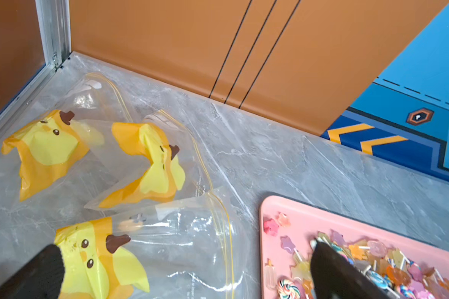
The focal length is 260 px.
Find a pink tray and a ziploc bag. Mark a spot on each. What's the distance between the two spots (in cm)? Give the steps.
Pink tray: pixel (311, 219), depth ≈ 41.7 cm
Ziploc bag: pixel (50, 145), depth ≈ 28.2 cm
Gap in the image plane ≈ 37.6 cm
Depth gap = 41.7 - 28.2 = 13.5 cm
Total distance = sqrt(gap in the image plane^2 + depth gap^2) = sqrt(37.6^2 + 13.5^2) = 40.0 cm
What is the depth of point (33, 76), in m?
0.503
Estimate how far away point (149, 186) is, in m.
0.252
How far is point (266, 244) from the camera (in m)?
0.369
